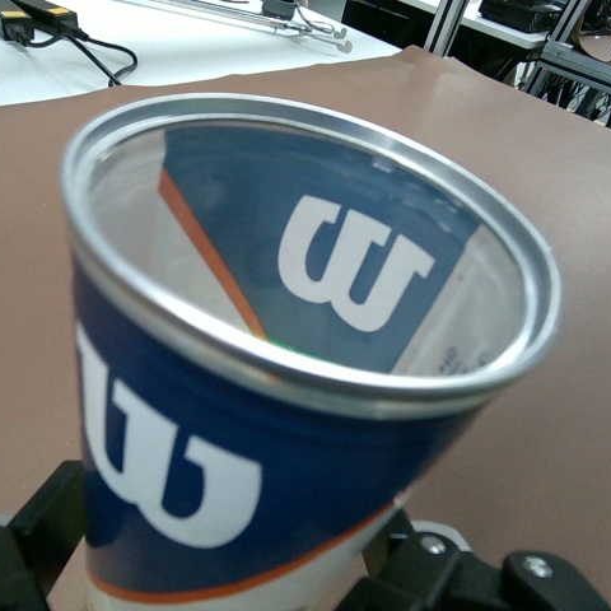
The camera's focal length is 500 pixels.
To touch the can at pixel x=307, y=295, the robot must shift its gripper 0.025 m to the right, 0.069 m up and 0.026 m back.
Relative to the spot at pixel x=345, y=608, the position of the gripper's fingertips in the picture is higher.
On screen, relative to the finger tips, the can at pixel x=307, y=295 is higher.
